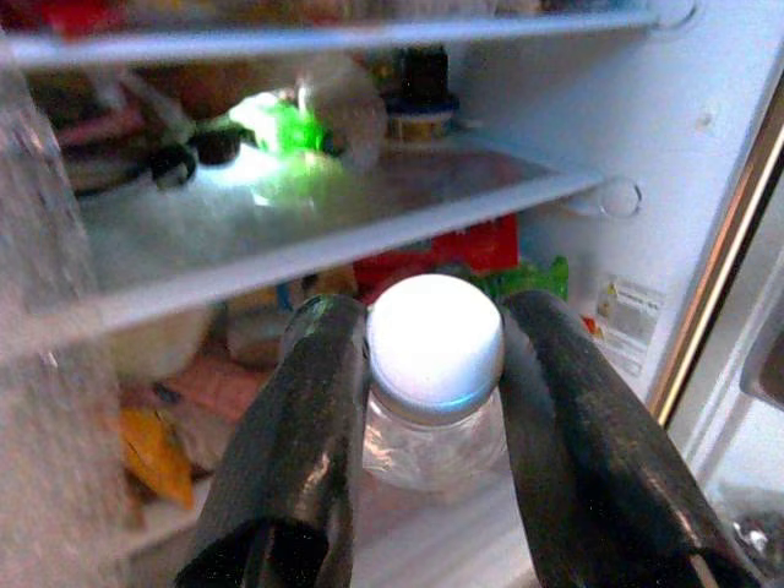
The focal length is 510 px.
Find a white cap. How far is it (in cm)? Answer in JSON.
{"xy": [434, 327], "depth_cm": 9.2}
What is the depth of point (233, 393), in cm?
46.9
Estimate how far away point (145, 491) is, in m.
0.443
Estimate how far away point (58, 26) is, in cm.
22.3
